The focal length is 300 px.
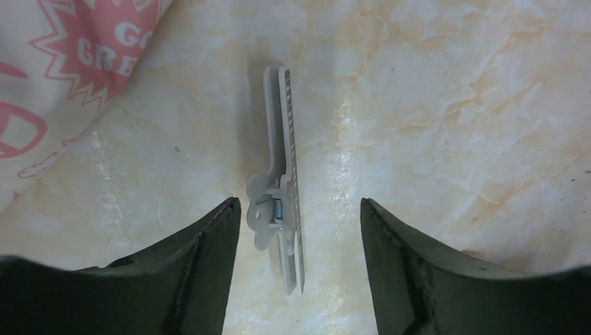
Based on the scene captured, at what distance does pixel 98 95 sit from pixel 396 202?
0.624 feet

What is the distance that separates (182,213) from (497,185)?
23.7 centimetres

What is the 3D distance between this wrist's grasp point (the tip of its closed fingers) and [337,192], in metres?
0.061

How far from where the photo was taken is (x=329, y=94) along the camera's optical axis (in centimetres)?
18.1

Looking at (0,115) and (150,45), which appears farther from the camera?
(150,45)

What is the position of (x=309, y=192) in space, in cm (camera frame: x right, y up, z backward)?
(0.6, -1.7, -20.0)

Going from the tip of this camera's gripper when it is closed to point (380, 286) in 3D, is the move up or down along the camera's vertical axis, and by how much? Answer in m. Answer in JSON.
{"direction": "down", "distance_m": 0.025}

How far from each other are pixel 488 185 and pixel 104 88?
261 mm

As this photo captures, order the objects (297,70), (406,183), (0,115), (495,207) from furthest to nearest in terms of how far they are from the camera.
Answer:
1. (495,207)
2. (406,183)
3. (297,70)
4. (0,115)

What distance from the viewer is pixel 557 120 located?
0.232 metres

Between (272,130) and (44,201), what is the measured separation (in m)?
0.130

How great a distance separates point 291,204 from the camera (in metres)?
0.171

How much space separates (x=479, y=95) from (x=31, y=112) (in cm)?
24.4

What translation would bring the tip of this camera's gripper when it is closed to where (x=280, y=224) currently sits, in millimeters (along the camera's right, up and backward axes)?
(-11, -13, -20)

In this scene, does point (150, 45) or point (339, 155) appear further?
point (339, 155)

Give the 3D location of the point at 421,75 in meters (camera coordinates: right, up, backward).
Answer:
(0.077, 0.059, -0.191)

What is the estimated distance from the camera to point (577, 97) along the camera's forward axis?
229mm

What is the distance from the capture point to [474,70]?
200mm

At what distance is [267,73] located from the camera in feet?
0.548

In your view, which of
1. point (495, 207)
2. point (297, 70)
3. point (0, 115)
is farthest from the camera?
point (495, 207)

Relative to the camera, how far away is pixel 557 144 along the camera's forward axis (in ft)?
0.788

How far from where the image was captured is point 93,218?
17.1cm

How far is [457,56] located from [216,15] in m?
0.150

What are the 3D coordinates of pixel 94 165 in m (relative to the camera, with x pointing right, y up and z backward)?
(-0.112, 0.001, -0.162)

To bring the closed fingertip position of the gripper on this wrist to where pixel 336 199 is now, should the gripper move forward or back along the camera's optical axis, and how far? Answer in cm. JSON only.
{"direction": "forward", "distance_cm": 5.7}

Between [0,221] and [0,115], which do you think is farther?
[0,221]

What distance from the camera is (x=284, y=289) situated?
0.220 m
